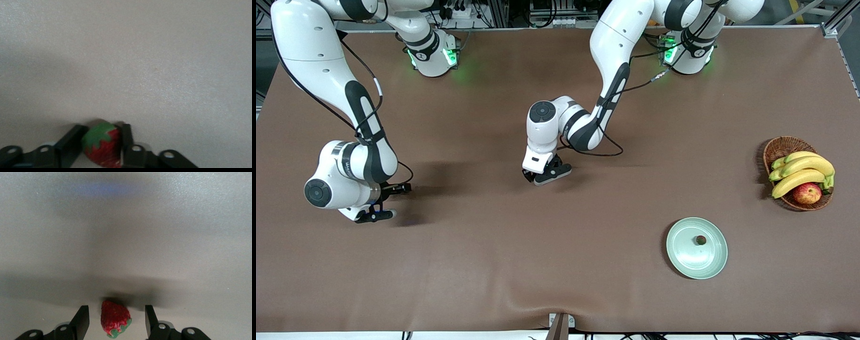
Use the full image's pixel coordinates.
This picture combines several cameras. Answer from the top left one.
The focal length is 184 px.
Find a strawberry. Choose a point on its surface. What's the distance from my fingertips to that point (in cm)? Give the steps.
Where the fingertips would meet: at (101, 141), depth ~ 16.4 cm
Strawberry: at (101, 148), depth ~ 13.1 cm
Ahead = object depth - fingertip depth = 13.1 - 16.4 = -3.3 cm
Right of the fingertips ~ 0.2 cm
Down from the fingertips ~ -0.7 cm
Distance = sqrt(ahead**2 + right**2 + down**2) = sqrt((-3.3)**2 + 0.2**2 + (-0.7)**2) = 3.4 cm
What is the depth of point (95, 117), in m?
0.15
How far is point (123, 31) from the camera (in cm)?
15.7
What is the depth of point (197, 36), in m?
0.17
